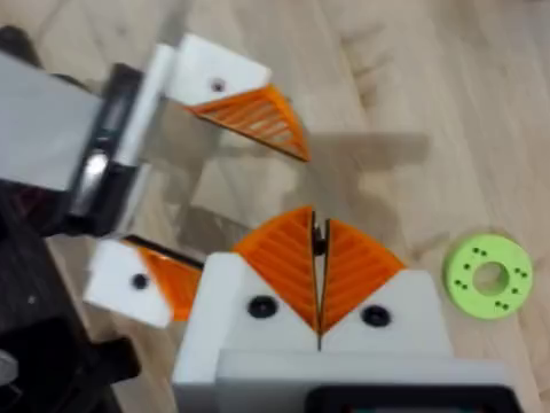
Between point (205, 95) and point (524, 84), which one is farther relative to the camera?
point (524, 84)

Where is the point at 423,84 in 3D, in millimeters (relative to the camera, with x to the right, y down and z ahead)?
(149, -123, 409)

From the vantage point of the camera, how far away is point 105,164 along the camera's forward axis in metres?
0.244

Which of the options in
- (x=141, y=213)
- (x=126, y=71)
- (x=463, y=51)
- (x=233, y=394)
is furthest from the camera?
(x=141, y=213)

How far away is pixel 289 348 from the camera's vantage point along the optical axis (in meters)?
0.125

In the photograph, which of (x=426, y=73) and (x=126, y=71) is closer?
(x=126, y=71)

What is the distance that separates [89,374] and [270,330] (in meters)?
0.393

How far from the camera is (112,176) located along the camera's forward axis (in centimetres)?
25.2

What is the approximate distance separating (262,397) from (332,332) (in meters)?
0.033

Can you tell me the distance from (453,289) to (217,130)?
0.291 meters

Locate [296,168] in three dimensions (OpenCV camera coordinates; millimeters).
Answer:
(22, -39, 430)

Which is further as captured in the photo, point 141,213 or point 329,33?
point 141,213

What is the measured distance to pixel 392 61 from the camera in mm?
407

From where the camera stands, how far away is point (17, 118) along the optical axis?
8.01 inches

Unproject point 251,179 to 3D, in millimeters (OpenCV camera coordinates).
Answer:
(-24, -28, 435)

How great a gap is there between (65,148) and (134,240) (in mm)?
70

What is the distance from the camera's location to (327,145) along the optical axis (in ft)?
1.391

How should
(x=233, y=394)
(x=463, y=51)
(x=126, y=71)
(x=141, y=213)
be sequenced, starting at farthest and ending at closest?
(x=141, y=213) → (x=463, y=51) → (x=126, y=71) → (x=233, y=394)

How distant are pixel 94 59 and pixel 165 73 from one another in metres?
0.230

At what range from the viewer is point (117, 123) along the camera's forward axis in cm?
23.9

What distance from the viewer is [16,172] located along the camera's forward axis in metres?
0.211

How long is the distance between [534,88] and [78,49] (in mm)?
456

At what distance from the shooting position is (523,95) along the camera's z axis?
0.404 m
